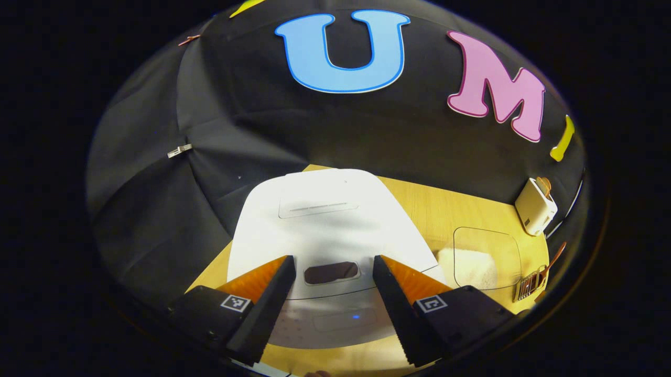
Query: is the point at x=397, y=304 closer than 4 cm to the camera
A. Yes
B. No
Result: B. No
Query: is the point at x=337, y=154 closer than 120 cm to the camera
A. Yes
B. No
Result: A. Yes
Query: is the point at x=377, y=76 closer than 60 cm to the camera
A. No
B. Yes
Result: B. Yes
